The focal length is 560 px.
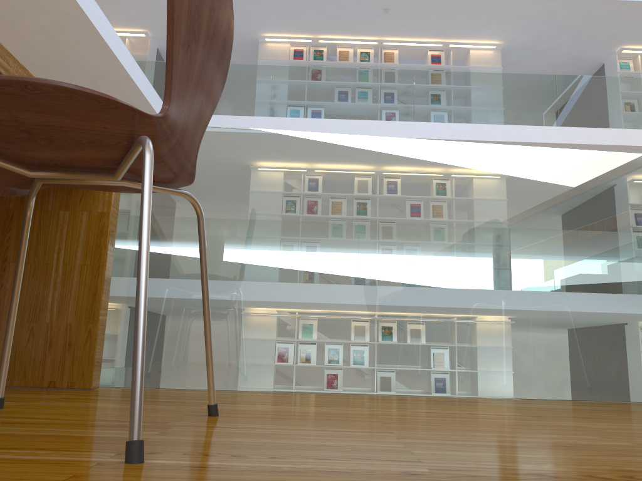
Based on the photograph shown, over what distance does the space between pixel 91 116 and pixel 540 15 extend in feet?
27.1

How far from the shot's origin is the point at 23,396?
1.17 metres

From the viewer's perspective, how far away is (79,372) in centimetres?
138

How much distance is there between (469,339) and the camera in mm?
1603

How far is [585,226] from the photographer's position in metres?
1.70

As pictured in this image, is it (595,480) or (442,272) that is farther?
(442,272)

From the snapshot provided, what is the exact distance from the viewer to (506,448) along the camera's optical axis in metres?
0.69

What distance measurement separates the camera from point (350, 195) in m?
1.66

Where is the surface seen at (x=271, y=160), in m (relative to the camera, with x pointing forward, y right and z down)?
(1.66, -0.15, -0.24)

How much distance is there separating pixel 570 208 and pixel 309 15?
688 cm

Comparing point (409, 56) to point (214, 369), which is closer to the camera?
point (214, 369)

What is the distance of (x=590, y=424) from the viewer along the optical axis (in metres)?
0.98

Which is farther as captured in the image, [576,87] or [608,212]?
[576,87]

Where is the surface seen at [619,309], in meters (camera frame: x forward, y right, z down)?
(1.66, 0.89, 0.21)

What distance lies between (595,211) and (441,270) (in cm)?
53

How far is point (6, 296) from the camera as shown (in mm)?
1421

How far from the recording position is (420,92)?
7.08 m

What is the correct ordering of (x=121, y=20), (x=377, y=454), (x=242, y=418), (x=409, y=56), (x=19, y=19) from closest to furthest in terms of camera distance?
(x=377, y=454), (x=242, y=418), (x=19, y=19), (x=121, y=20), (x=409, y=56)

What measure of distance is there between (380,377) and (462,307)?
316 millimetres

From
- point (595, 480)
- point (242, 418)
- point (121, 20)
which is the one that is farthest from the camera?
point (121, 20)

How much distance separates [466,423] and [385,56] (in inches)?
318

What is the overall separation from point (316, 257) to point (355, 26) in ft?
23.5

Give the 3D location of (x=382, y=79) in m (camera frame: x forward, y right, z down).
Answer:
(7.11, 0.78, -2.07)
